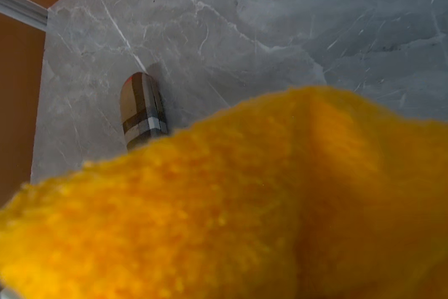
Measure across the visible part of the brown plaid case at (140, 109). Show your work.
Real span ≈ 6.5 cm
Edges: (120, 114), (163, 104)
Span in the image = √((163 − 120)² + (114 − 104)²) = 44 px
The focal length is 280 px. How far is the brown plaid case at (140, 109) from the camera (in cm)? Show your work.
Distance from the camera = focal length × real span / span in the image = 280 × 6.5 / 44 = 41.4 cm
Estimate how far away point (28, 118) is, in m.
0.750
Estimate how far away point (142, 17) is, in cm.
48.7
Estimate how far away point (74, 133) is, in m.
0.591
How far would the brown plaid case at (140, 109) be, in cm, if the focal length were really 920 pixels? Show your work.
Distance from the camera = focal length × real span / span in the image = 920 × 6.5 / 44 = 135.9 cm
